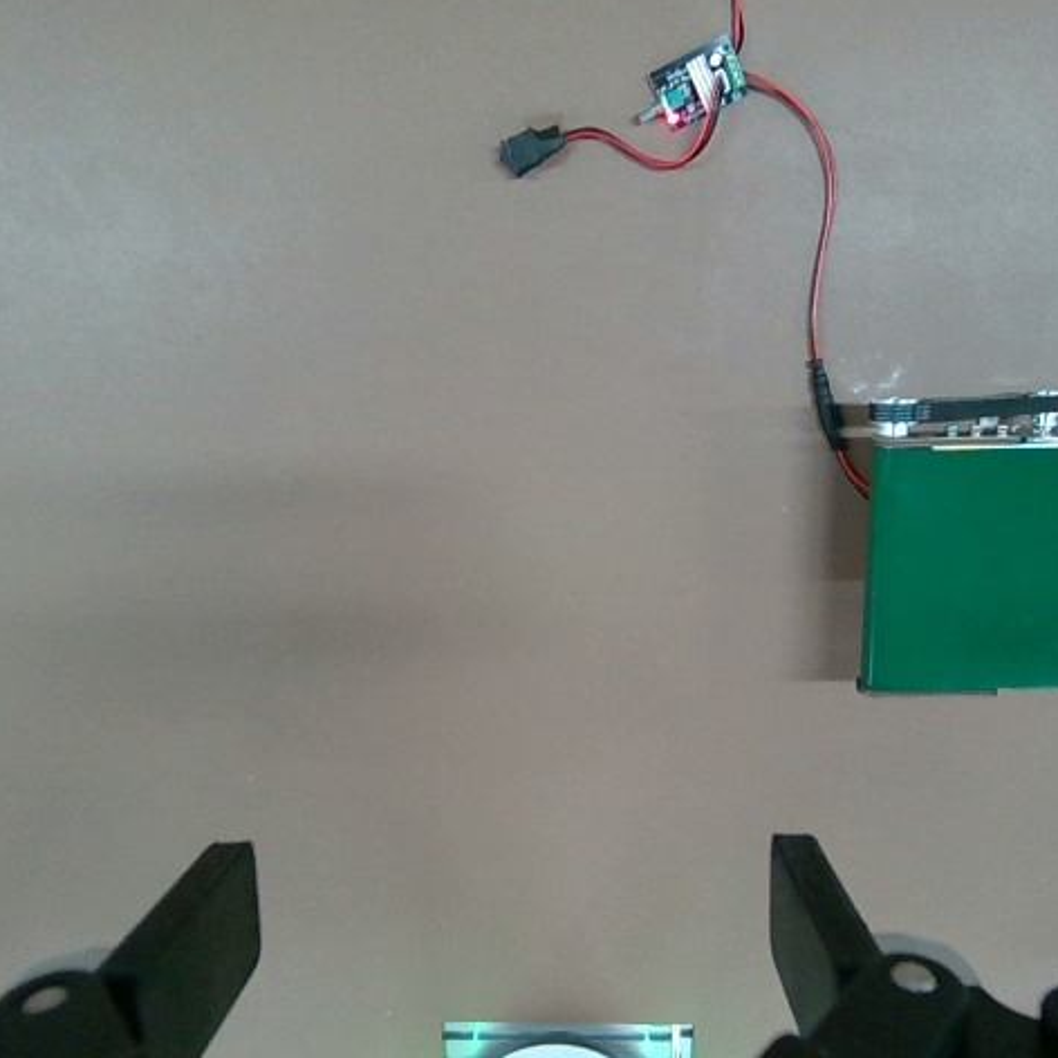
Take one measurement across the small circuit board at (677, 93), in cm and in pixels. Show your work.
Physical size ~ 6.1 cm
Opposite edges: (644, 110), (740, 62)
Size in the image = sqrt((740 - 644)**2 + (110 - 62)**2) = 107 px
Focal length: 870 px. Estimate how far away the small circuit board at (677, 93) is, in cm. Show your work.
Depth = focal length * physical size / size in the image = 870 * 6.1 / 107 = 49.6 cm
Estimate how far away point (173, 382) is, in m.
0.563
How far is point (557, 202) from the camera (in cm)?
53.1
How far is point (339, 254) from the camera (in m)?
0.541
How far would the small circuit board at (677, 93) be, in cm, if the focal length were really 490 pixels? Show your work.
Depth = focal length * physical size / size in the image = 490 * 6.1 / 107 = 27.9 cm
